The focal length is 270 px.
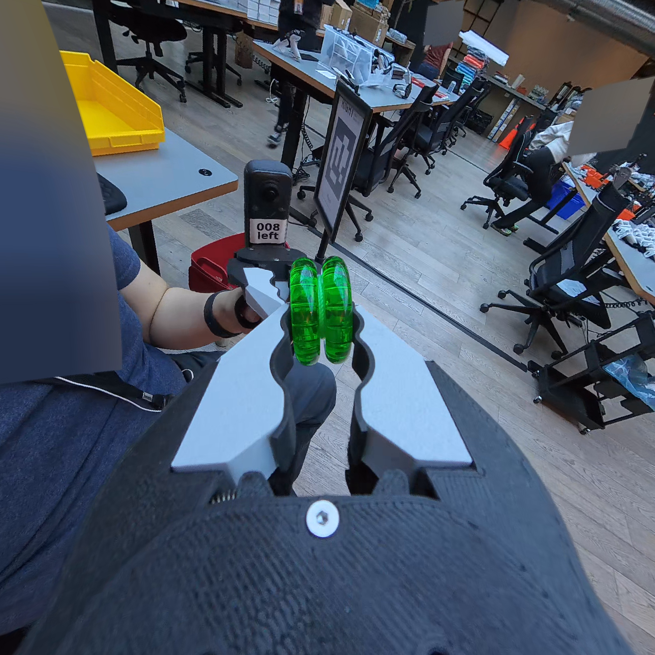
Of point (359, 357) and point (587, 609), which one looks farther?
point (359, 357)

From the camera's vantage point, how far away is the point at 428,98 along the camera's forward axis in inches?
66.26

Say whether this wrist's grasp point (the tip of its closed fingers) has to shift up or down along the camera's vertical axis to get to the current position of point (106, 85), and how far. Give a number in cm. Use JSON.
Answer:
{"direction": "up", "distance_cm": 62.5}

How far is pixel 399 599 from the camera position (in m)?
0.041

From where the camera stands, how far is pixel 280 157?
2.690m

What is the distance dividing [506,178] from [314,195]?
3172 millimetres

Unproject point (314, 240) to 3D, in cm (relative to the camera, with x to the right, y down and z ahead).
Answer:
(-9.5, -64.7, 204.0)

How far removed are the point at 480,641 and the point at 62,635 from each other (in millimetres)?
60

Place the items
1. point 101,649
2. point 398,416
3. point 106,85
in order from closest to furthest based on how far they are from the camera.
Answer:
point 101,649 < point 398,416 < point 106,85

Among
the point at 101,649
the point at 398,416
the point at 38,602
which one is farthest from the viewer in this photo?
the point at 38,602

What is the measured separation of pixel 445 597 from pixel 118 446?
0.379 metres

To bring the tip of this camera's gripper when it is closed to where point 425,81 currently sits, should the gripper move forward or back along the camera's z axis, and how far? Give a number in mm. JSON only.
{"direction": "forward", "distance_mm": 3148}

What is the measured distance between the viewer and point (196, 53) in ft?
10.736

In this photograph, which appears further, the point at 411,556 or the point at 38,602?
the point at 38,602

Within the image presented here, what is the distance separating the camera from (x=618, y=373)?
4.438 ft

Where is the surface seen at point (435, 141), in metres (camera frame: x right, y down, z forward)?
(1.092, -1.879, 2.779)

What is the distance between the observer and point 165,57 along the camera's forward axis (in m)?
3.225

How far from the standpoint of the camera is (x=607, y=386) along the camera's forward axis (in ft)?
4.611

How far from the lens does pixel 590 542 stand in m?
1.278

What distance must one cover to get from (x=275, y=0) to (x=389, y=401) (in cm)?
416.2

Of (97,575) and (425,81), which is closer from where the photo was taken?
(97,575)

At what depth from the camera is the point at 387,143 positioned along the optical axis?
170.4 cm

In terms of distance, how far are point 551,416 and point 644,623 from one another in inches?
34.92

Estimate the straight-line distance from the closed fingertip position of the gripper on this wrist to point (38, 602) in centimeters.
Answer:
42.4

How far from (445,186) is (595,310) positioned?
279.6 cm

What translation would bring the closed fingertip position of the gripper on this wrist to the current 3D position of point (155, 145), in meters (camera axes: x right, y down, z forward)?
(-0.461, -0.477, 0.586)

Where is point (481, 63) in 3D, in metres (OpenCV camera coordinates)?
(2.639, -4.510, 4.697)
